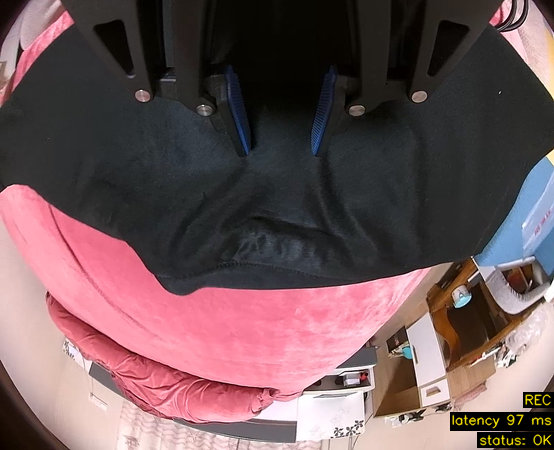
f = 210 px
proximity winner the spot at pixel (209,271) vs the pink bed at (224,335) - The spot at pixel (209,271).
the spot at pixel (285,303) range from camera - 24cm.
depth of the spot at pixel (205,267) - 13cm.
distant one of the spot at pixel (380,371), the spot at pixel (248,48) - The spot at pixel (380,371).
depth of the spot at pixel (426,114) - 9cm.
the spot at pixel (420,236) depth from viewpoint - 13cm.
